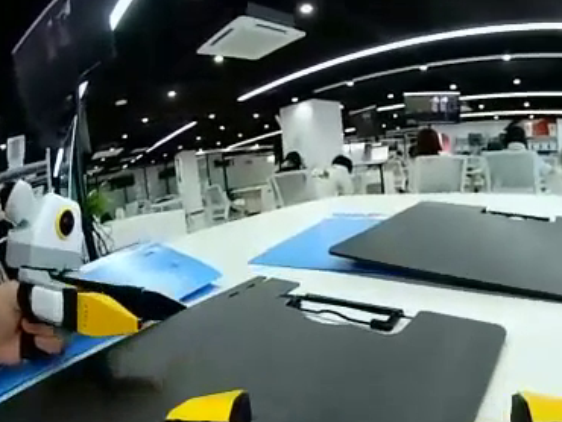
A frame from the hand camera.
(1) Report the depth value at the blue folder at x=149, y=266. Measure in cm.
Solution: 40.6
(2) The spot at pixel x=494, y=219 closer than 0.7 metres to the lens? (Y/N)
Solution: Y
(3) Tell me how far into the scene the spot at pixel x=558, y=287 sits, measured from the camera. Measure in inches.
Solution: 6.8
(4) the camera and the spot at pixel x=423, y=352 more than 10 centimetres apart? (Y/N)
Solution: Y
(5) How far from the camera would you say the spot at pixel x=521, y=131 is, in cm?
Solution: 220.5
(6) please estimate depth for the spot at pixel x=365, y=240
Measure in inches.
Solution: 14.3
